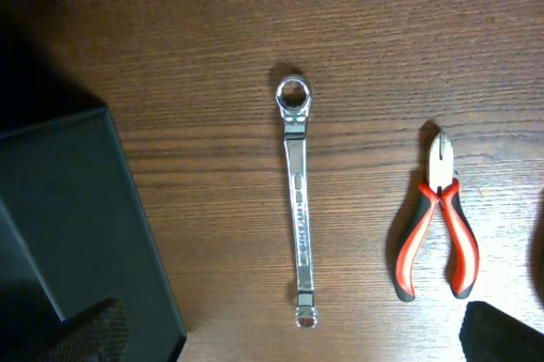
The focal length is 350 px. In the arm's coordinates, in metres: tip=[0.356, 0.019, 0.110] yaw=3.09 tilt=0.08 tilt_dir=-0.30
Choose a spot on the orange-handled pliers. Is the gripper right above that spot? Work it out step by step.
Orange-handled pliers: pixel (438, 188)
Spot straight below the gripper: (310, 169)
Gap right in the picture: about 0.071 m
Gap up in the picture: about -0.005 m
Picture right, in the arm's axes = (cos(yaw), sin(yaw)) = (cos(3.09), sin(3.09)) = (-0.999, 0.052)
Picture up, in the arm's axes = (-sin(yaw), cos(yaw)) = (-0.052, -0.999)
Move = gap right * picture right + gap up * picture up = 0.071 * (-0.999, 0.052) + (-0.005) * (-0.052, -0.999) = (-0.071, 0.009) m
Target = tip + move = (0.356, 0.019) + (-0.071, 0.009) = (0.285, 0.028) m
Length of the move = sqrt((-0.071)^2 + 0.009^2) = 0.072 m
Lined up (within 0.02 m)? 0.072 >= 0.02, so no
